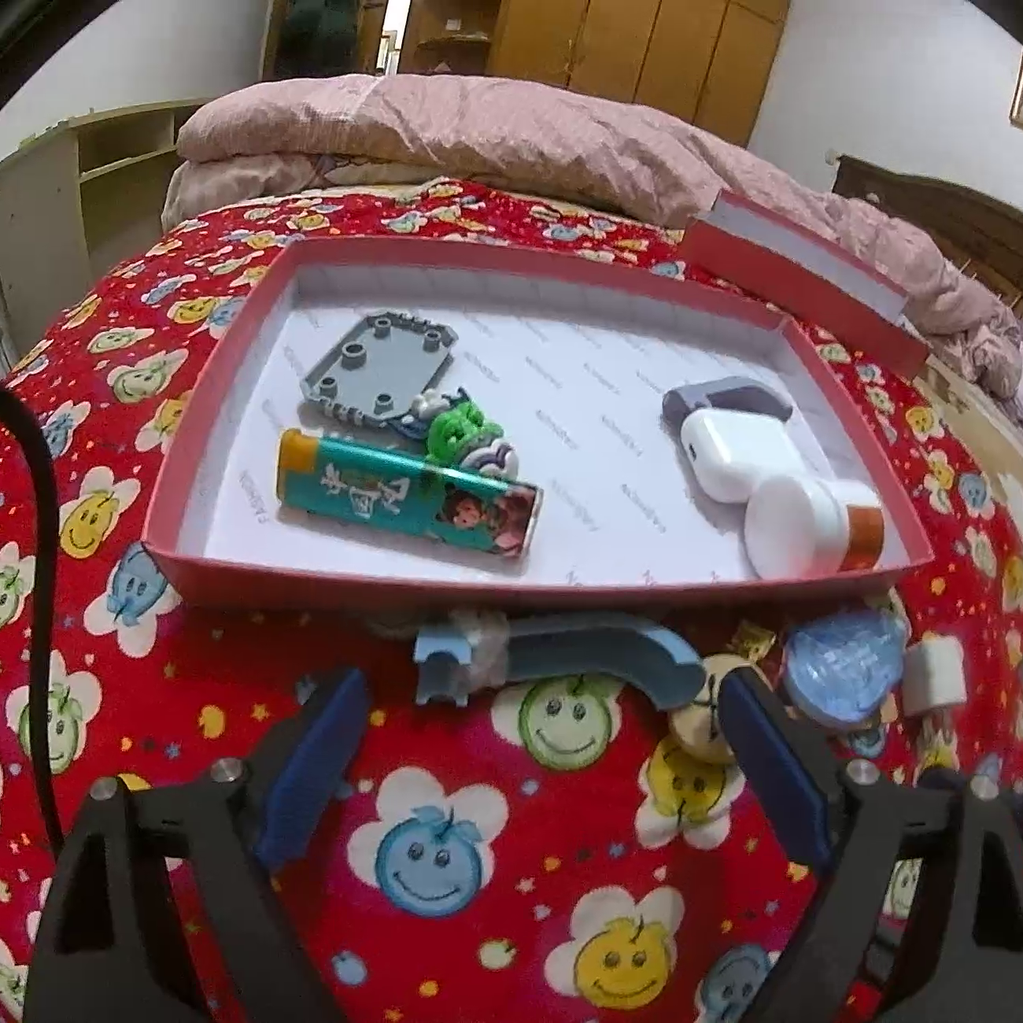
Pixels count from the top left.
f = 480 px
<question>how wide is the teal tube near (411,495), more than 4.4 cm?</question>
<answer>No</answer>
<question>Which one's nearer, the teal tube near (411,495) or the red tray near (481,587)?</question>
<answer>red tray</answer>
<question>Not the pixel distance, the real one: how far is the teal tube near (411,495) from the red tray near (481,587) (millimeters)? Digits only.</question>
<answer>42</answer>
